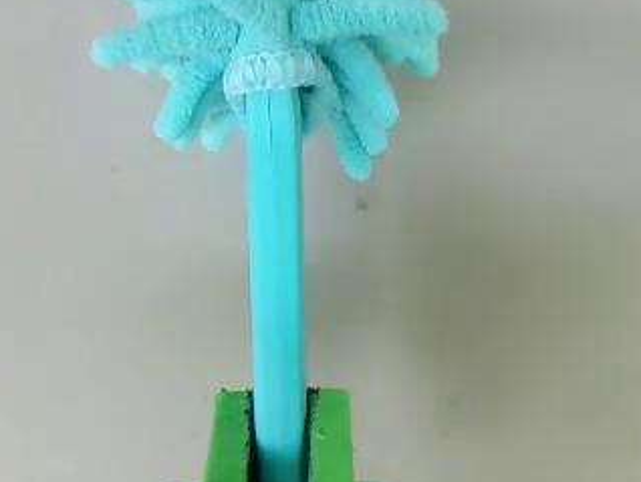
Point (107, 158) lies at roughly 28 cm from the camera.
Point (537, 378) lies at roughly 28 cm from the camera.
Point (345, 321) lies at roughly 29 cm from the camera.
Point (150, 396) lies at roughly 30 cm from the camera.
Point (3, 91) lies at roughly 28 cm from the camera.
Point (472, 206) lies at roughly 27 cm from the camera.
